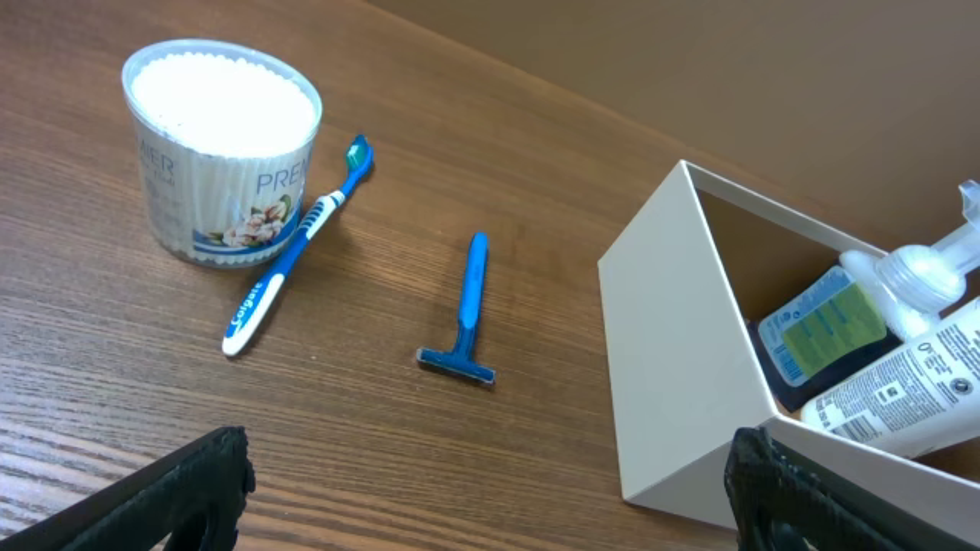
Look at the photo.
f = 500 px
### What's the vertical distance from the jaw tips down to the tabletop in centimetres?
The tool tip's height over the tabletop is 13.7 cm.

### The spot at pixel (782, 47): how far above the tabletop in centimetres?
Relative to the tabletop, the height of the spot at pixel (782, 47) is 13.9 cm.

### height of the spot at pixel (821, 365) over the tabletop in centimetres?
Relative to the tabletop, the height of the spot at pixel (821, 365) is 4.5 cm.

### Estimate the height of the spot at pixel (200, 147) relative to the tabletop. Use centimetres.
Relative to the tabletop, the height of the spot at pixel (200, 147) is 7.6 cm.

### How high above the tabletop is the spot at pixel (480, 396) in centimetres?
Relative to the tabletop, the height of the spot at pixel (480, 396) is 0.0 cm.

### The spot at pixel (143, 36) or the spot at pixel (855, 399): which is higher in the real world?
Of the spot at pixel (143, 36) and the spot at pixel (855, 399), the spot at pixel (855, 399) is higher.

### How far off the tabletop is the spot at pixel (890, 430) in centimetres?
Relative to the tabletop, the height of the spot at pixel (890, 430) is 7.0 cm.

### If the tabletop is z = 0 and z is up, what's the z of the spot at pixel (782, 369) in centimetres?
Relative to the tabletop, the height of the spot at pixel (782, 369) is 2.0 cm.

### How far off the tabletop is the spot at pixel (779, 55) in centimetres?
The spot at pixel (779, 55) is 13.1 cm above the tabletop.

